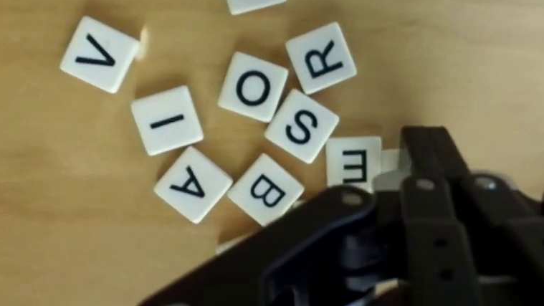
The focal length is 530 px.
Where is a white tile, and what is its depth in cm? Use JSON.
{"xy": [102, 50], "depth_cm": 16.4}
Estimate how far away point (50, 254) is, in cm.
17.2
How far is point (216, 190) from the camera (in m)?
0.172
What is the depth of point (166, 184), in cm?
16.9
